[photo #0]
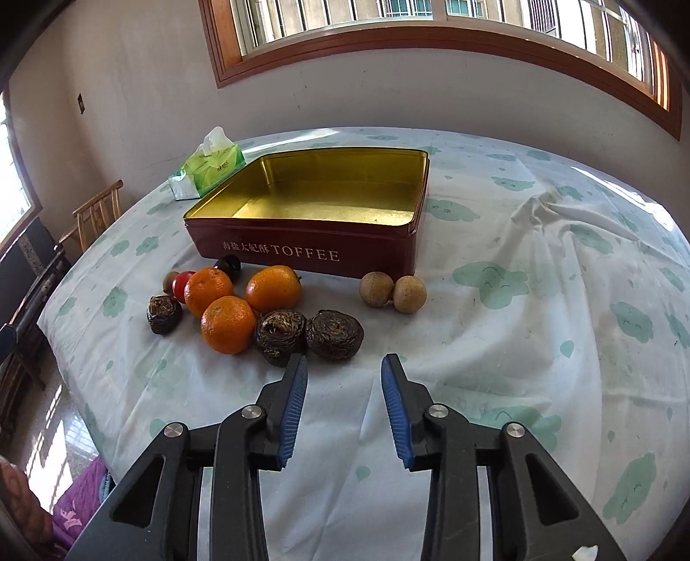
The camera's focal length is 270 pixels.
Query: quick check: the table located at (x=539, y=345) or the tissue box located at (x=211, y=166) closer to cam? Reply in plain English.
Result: Comparing the table located at (x=539, y=345) with the tissue box located at (x=211, y=166), the nearer to the camera is the table.
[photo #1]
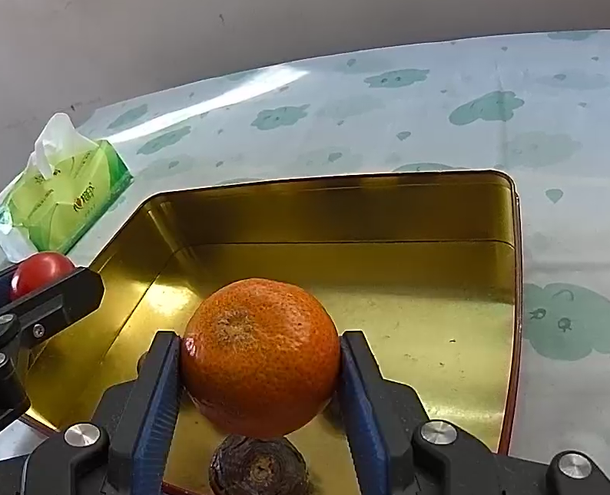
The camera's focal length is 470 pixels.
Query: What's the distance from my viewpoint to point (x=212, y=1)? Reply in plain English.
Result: The camera's distance to point (x=212, y=1) comes out to 26.7 inches.
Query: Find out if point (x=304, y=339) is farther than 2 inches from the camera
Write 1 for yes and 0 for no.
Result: 1
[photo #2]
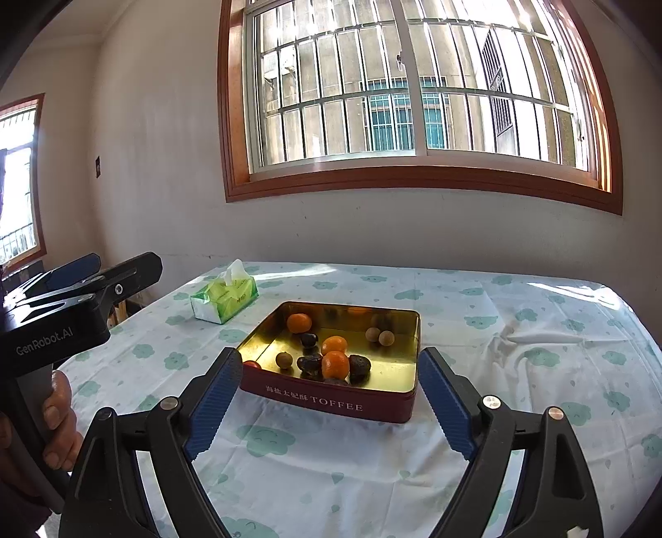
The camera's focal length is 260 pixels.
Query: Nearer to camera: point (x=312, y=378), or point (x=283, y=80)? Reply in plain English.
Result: Between point (x=312, y=378) and point (x=283, y=80), the one that comes first in depth is point (x=312, y=378).
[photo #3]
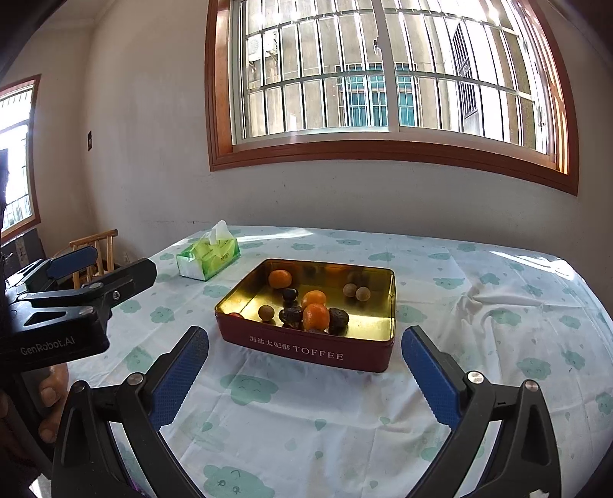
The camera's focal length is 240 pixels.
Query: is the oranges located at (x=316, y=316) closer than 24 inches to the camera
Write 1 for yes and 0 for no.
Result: 1
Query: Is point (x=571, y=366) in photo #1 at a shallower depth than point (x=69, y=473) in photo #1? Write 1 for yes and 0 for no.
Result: 0
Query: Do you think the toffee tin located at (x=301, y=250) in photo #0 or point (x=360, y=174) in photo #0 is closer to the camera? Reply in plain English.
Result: In the depth comparison of the toffee tin located at (x=301, y=250) in photo #0 and point (x=360, y=174) in photo #0, the closer one is the toffee tin located at (x=301, y=250) in photo #0.
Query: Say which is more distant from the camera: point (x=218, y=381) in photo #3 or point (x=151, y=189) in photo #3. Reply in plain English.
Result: Checking point (x=218, y=381) in photo #3 against point (x=151, y=189) in photo #3, the farther from the camera turns out to be point (x=151, y=189) in photo #3.
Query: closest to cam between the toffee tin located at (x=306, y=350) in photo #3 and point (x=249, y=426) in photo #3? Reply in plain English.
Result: Looking at the toffee tin located at (x=306, y=350) in photo #3 and point (x=249, y=426) in photo #3, what sits nearer the lens is point (x=249, y=426) in photo #3.
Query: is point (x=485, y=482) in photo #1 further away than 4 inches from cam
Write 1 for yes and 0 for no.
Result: 0
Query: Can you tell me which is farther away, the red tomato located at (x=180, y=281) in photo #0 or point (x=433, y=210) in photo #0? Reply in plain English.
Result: For the red tomato located at (x=180, y=281) in photo #0 versus point (x=433, y=210) in photo #0, the deeper object is point (x=433, y=210) in photo #0.
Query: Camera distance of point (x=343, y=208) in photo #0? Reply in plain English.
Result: In camera coordinates, point (x=343, y=208) in photo #0 has a depth of 11.4 inches.
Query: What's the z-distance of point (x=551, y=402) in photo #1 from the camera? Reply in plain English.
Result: Point (x=551, y=402) in photo #1 is at a depth of 6.9 inches.
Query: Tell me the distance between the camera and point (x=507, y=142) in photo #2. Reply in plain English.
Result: The z-distance from the camera to point (x=507, y=142) in photo #2 is 26.5 inches.
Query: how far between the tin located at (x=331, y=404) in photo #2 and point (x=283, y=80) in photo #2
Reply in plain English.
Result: Between the tin located at (x=331, y=404) in photo #2 and point (x=283, y=80) in photo #2, the distance is 49.5 inches.
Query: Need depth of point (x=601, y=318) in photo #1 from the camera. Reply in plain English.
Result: Point (x=601, y=318) in photo #1 is at a depth of 7.6 inches.
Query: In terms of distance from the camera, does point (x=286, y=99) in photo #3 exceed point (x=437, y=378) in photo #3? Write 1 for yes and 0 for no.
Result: 1
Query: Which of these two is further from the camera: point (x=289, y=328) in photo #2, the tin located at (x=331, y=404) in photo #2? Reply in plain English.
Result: Of point (x=289, y=328) in photo #2 and the tin located at (x=331, y=404) in photo #2, the one sitting further away is point (x=289, y=328) in photo #2.
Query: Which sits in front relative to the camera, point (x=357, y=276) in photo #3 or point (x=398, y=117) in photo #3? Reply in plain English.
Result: Of point (x=357, y=276) in photo #3 and point (x=398, y=117) in photo #3, the camera is closer to point (x=357, y=276) in photo #3.
